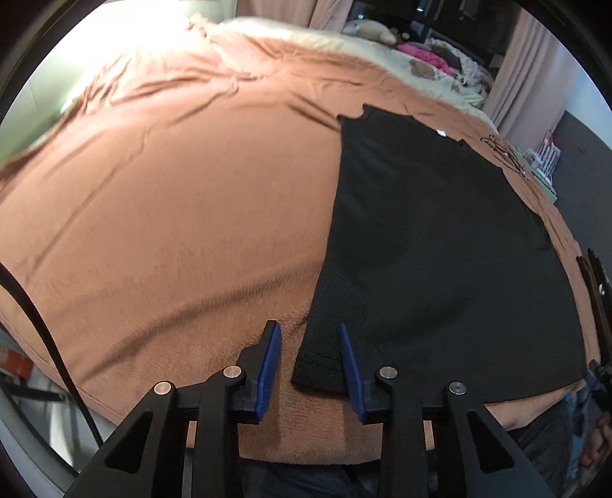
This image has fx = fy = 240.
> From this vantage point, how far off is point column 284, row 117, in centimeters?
about 30.0 centimeters
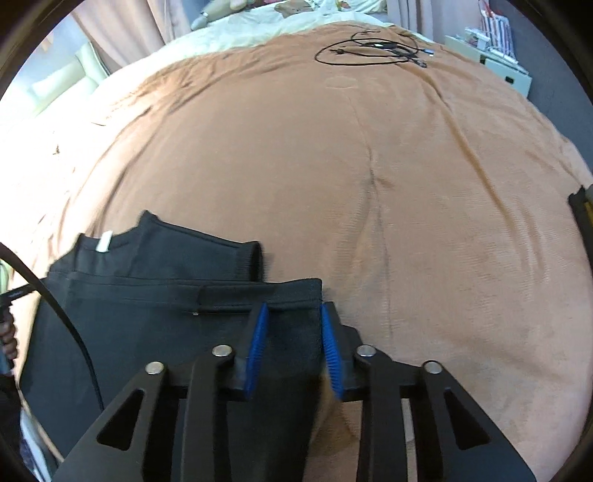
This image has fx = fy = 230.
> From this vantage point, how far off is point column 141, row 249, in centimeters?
about 20.7 centimeters
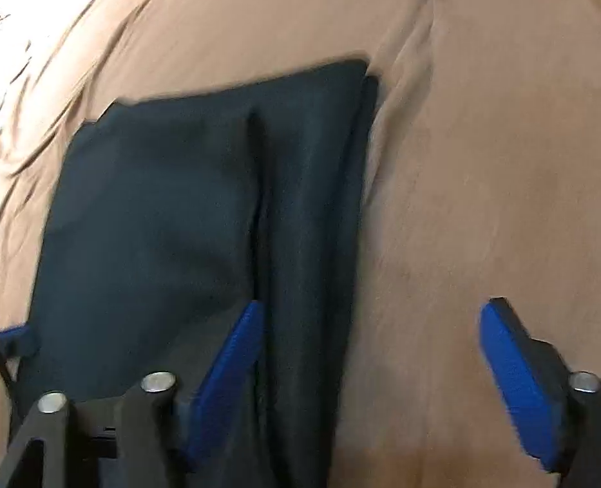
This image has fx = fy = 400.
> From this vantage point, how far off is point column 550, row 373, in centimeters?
about 7.1 centimeters
